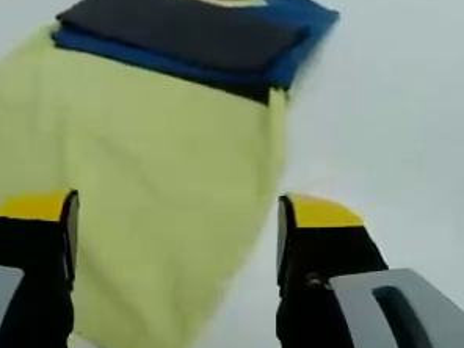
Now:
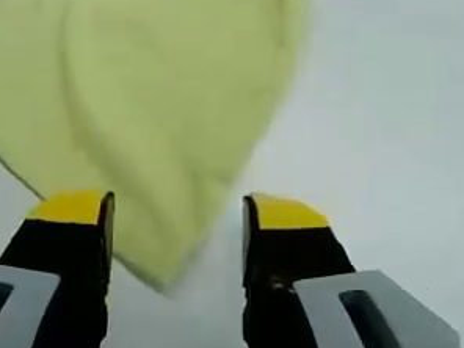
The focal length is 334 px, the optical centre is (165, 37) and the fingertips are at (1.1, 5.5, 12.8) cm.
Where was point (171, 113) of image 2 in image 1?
[161, 252]
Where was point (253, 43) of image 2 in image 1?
[236, 189]
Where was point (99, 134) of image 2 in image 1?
[97, 261]
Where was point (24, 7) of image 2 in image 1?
[21, 109]
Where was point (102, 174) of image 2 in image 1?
[99, 295]
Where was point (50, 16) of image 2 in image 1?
[47, 126]
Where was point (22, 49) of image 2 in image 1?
[23, 165]
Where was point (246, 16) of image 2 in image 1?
[232, 159]
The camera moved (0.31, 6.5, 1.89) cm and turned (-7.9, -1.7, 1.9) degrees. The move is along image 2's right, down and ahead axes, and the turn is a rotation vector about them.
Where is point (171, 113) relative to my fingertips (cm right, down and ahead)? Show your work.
In image 1: (161, 252)
Lens distortion: too large to triangulate
Depth ≈ 16.7 cm
Right of the camera = (x - centre x) · depth / focal length = (171 - 165) · 16.7 / 334 = 0.3 cm
Down from the camera = (y - centre y) · depth / focal length = (113 - 37) · 16.7 / 334 = 3.8 cm
From the fingertips = (right, down, depth) - fingertips = (0.3, 3.8, 16.7) - (1.1, 5.5, 12.8) = (-0.8, -1.7, 3.9) cm
Between the fingers? no
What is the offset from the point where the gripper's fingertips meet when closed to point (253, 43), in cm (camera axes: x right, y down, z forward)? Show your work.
In image 1: (236, 189)
Lens distortion: too large to triangulate
Depth ≈ 18.8 cm
Right of the camera ≈ 5.1 cm
Down from the camera ≈ 0.3 cm
From the fingertips = (right, down, depth) - fingertips = (5.1, 0.3, 18.8) - (1.1, 5.5, 12.8) = (4.0, -5.2, 6.0) cm
Between the fingers? no
